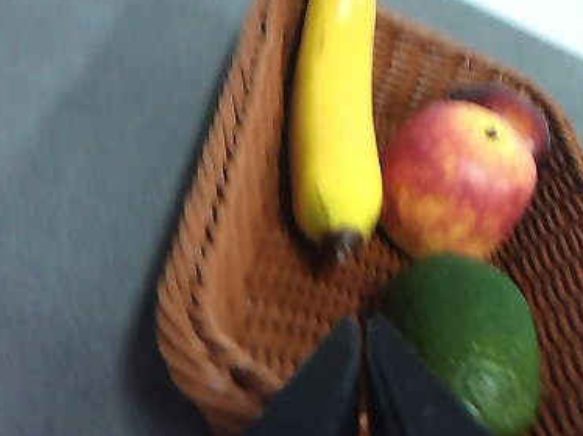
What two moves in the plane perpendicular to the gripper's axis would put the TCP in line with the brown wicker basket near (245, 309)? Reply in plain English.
Shift 1.8 inches to the left and 2.7 inches down.
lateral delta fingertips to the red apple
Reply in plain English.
Estimate: 1.5 inches to the right.
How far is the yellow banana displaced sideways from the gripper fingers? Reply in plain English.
Probably 0.6 inches to the left.
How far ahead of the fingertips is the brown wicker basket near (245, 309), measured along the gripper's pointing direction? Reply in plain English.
Something like 4.7 inches.
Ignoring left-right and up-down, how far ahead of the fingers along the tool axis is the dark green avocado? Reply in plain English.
Something like 3.5 inches.
